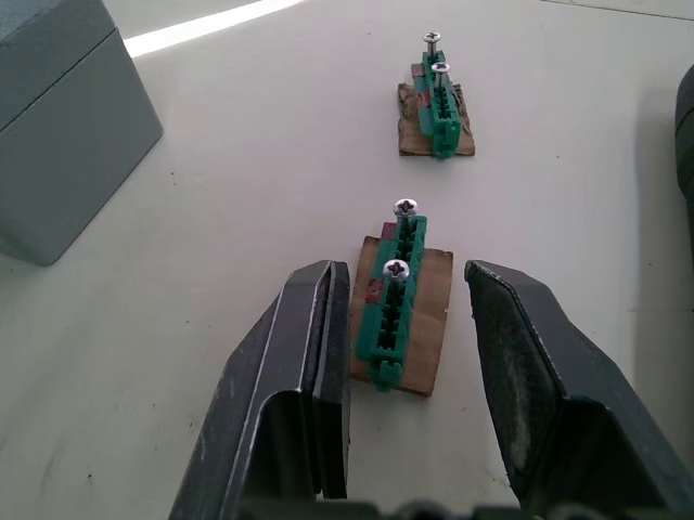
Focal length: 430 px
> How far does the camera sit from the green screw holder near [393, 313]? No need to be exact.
105 mm
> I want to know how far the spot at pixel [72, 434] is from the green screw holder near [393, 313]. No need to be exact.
84 mm
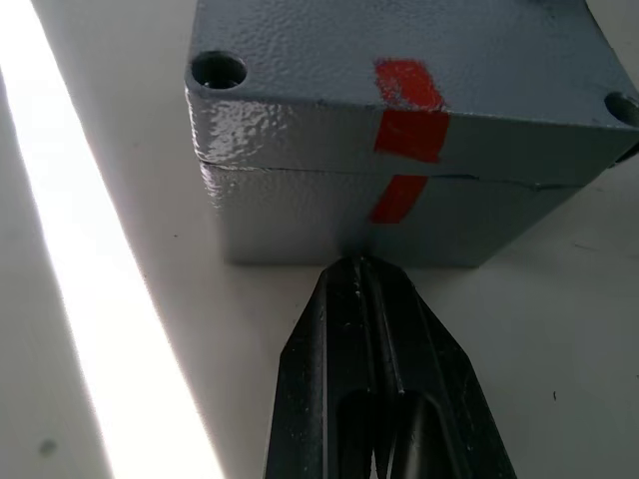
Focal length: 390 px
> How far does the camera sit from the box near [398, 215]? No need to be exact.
79 mm
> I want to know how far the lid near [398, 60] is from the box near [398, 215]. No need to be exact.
29 mm
